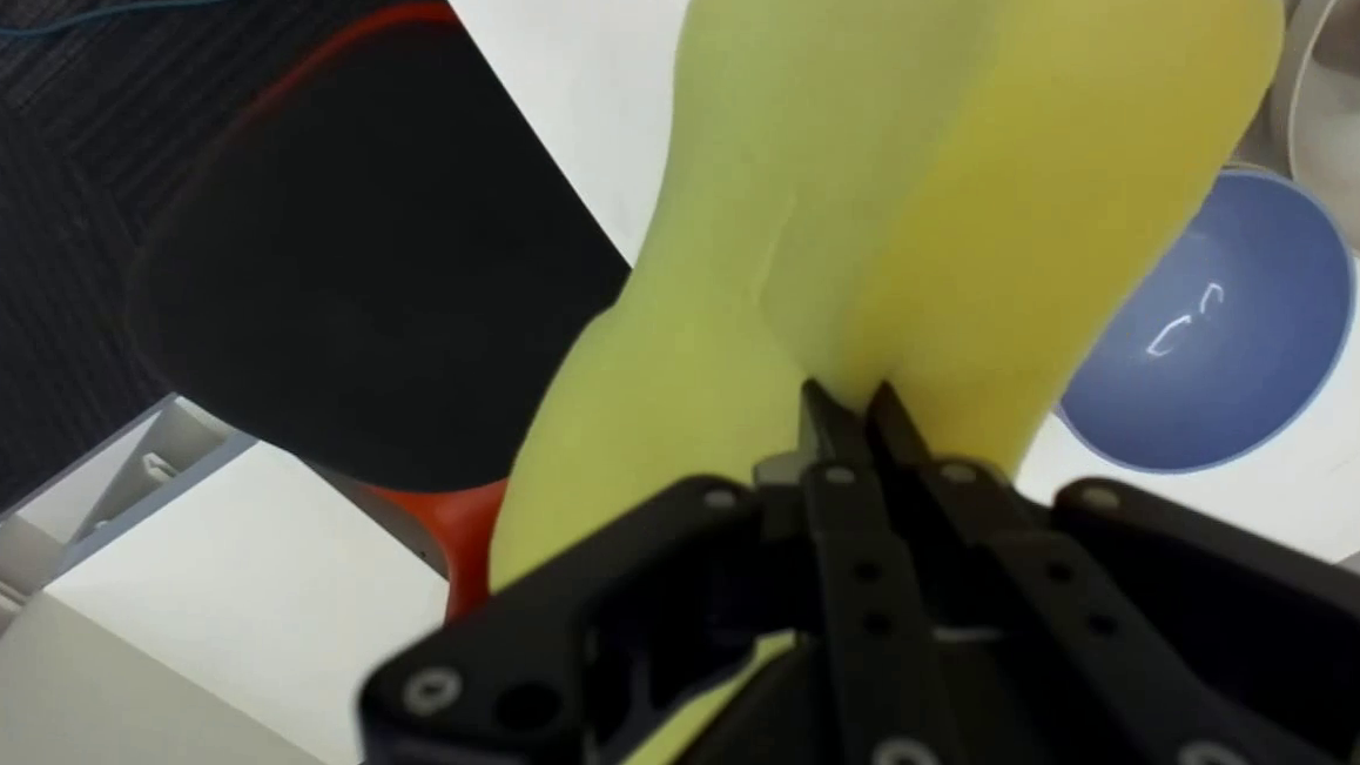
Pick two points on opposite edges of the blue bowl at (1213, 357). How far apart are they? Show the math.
Real size ≈ 14.8 cm
Edges: (1131, 468), (1322, 211)
Size in pixels = √((1322 − 1131)² + (468 − 211)²) = 320 px
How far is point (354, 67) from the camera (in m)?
0.661
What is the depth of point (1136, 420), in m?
0.462
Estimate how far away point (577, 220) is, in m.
0.746
